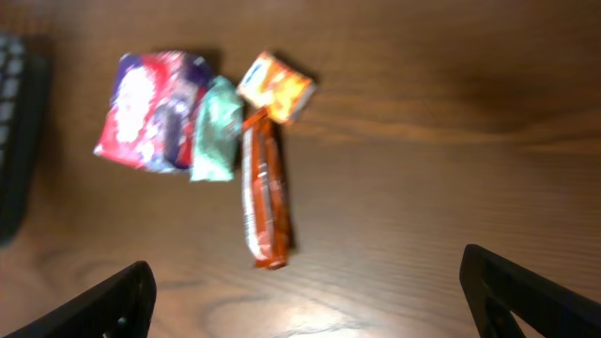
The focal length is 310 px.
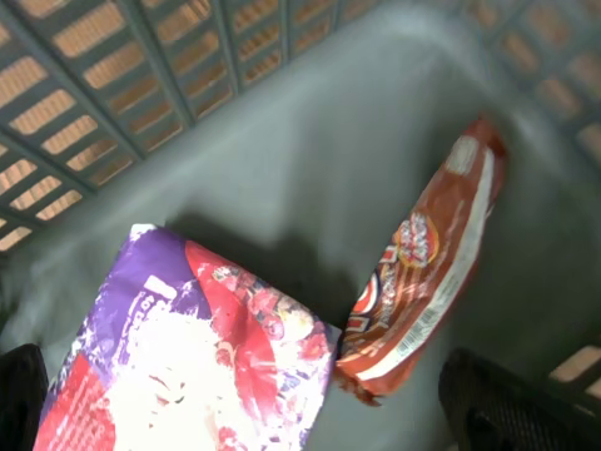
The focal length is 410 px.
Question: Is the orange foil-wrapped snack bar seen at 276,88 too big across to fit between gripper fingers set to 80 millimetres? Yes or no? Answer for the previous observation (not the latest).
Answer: No

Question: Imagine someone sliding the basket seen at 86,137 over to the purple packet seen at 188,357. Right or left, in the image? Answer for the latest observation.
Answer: Right

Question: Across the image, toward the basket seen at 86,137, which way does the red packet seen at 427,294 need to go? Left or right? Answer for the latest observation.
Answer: Left

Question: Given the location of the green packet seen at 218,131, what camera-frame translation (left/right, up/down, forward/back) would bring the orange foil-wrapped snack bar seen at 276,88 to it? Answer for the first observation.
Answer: 68 millimetres to the left, then 42 millimetres down, then 22 millimetres forward

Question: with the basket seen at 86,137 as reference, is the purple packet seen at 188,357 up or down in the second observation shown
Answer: Down

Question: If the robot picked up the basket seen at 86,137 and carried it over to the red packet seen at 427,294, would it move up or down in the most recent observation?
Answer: Down

